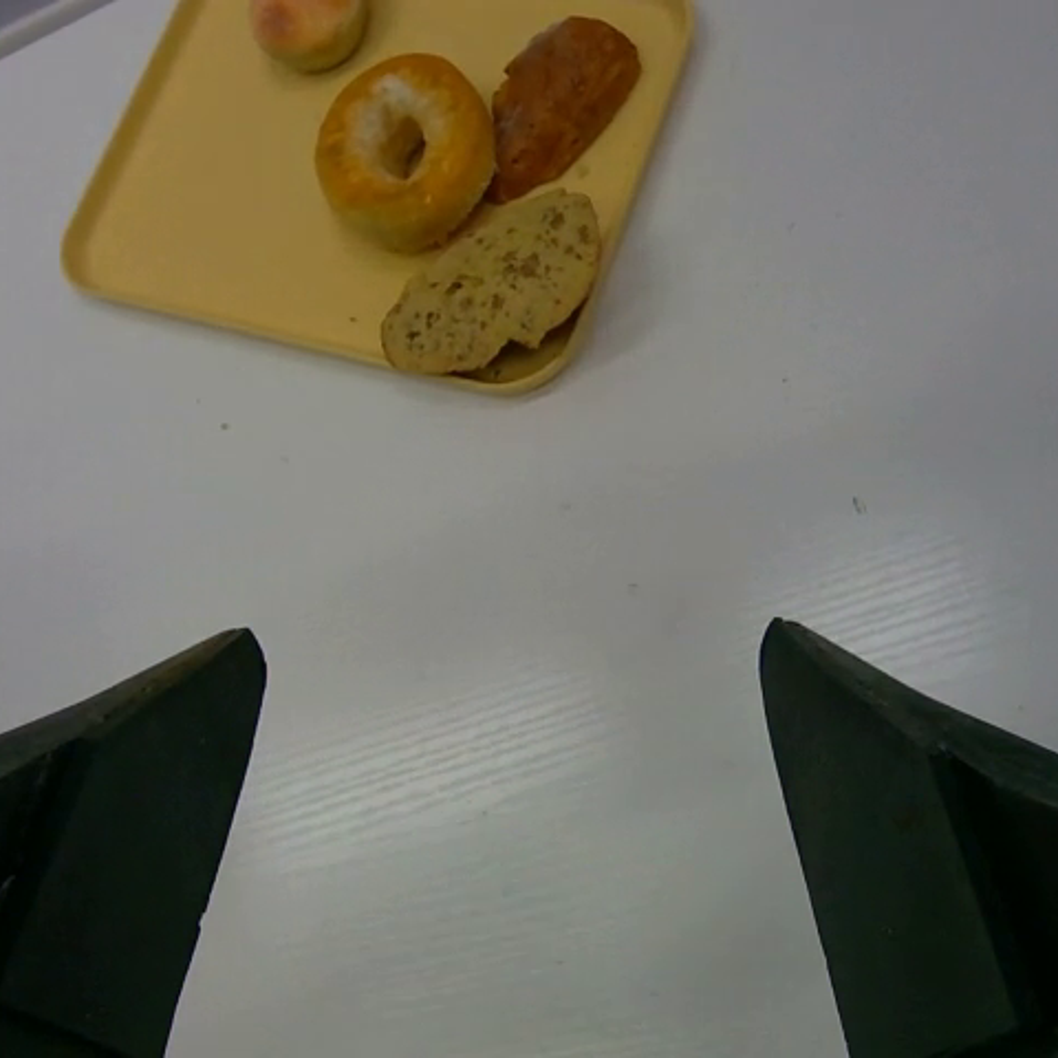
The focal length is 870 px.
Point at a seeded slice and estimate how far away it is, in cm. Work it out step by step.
Location: (492, 285)
Edges: (408, 369), (594, 210)
Span in pixels = √((594 − 408)² + (369 − 210)²) = 245 px
True span ≈ 10.1 cm
Depth = focal length × true span / span in pixels = 870 × 10.1 / 245 = 35.9 cm
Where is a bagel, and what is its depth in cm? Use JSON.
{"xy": [404, 150], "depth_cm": 39.8}
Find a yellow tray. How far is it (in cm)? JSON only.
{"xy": [181, 219], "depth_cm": 46.1}
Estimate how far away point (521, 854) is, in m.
0.327
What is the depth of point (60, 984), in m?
0.090
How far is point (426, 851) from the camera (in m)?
0.337
